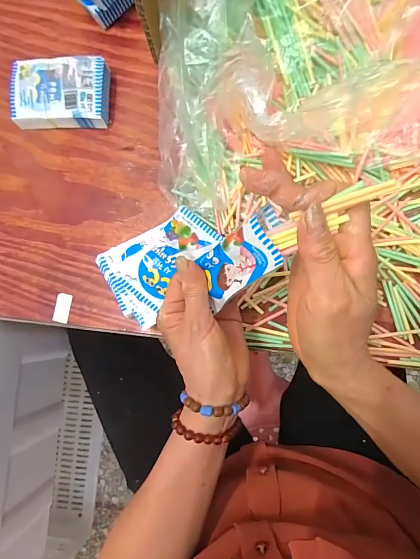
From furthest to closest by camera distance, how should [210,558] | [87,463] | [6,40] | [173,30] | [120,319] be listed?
[87,463] > [6,40] > [120,319] > [173,30] > [210,558]

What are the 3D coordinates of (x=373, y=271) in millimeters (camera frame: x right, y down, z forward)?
(99, -5, 206)

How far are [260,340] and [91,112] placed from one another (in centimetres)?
31.1

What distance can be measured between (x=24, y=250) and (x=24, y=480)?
337 mm

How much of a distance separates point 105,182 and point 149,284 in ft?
0.45

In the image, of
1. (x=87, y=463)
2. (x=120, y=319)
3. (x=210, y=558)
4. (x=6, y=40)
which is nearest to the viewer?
(x=210, y=558)

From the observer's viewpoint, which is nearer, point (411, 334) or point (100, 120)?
point (411, 334)

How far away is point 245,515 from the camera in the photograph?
1.055ft

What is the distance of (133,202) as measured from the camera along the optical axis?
0.40 meters

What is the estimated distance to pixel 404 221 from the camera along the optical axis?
35.2 cm

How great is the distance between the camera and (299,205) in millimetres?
203

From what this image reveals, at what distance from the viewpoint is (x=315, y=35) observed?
1.093 ft

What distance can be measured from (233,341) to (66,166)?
28.8 cm

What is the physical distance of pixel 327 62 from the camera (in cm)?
33.9

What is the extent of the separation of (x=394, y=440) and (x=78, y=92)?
455mm

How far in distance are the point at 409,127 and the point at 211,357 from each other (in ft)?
0.91

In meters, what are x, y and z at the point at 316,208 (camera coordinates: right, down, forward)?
(0.062, -0.040, 0.200)

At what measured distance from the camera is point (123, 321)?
38.8 centimetres

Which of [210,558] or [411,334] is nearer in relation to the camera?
[210,558]

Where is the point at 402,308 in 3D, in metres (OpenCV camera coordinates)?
(0.199, 0.031, 0.348)

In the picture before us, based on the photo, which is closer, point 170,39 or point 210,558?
point 210,558

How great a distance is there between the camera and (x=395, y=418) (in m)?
0.24

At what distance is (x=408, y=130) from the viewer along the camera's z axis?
1.062 ft
